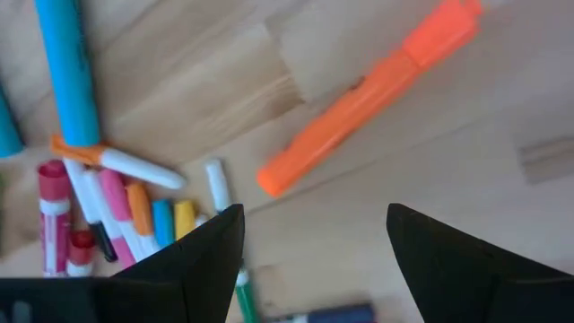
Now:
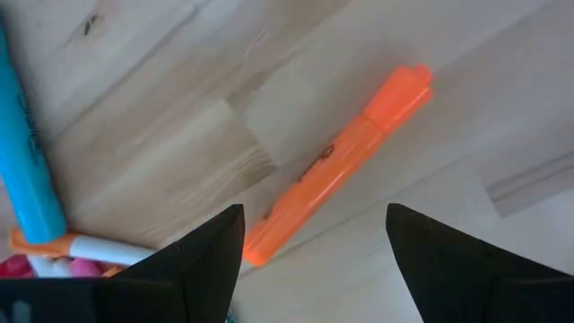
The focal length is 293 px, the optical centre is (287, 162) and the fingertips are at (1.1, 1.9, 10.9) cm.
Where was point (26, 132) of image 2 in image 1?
[76, 37]
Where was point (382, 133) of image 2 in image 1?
[418, 69]
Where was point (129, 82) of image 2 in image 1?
out of view
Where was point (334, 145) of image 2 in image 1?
[365, 77]
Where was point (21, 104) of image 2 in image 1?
[75, 5]
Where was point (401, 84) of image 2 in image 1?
[447, 16]
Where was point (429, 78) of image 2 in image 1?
[478, 12]
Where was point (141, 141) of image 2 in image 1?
[175, 61]
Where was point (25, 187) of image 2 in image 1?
[70, 89]
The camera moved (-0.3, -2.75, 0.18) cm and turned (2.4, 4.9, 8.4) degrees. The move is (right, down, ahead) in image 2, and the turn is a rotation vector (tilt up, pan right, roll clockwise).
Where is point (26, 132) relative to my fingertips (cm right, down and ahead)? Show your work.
In image 1: (76, 37)
Lens distortion: small
Corrected for the turn = (76, 37) rotated by (-2.4, -4.9, -8.4) degrees = (23, 78)
Disparity in y = 78 - 132 = -54 px
Pixels from centre = 78 - 162 = -84 px
Depth = (focal length * move down - pixels from centre * move ahead) / disparity = (293 * (-2.75) - (-84) * 0.18) / (-54) = (-805.75 - (-15.12)) / (-54) = -790.63 / (-54) = 14.6 cm
Right of the camera: about -13.2 cm
Down from the camera: about -1.5 cm
From the fingertips = (right, down, depth) - fingertips = (-13.2, -1.5, 14.6) - (1.1, 1.9, 10.9) = (-14.3, -3.4, 3.7) cm
Between the fingers? no
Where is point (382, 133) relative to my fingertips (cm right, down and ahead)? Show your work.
In image 1: (418, 69)
Lens distortion: small
Corrected for the turn = (418, 69) rotated by (-2.4, -4.9, -8.4) degrees = (374, 70)
Disparity in y = 70 - 133 = -63 px
Pixels from centre = 70 - 162 = -92 px
Depth = (focal length * move down - pixels from centre * move ahead) / disparity = (293 * (-2.75) - (-92) * 0.18) / (-63) = (-805.75 - (-16.56)) / (-63) = -789.19 / (-63) = 12.5 cm
Right of the camera = (x - centre x) * depth / focal length = (382 - 287) * 12.5 / 293 = 4.1 cm
Down from the camera = (y - centre y) * depth / focal length = (133 - 162) * 12.5 / 293 = -1.2 cm
From the fingertips = (right, down, depth) - fingertips = (4.1, -1.2, 12.5) - (1.1, 1.9, 10.9) = (3.0, -3.1, 1.6) cm
Between the fingers? no
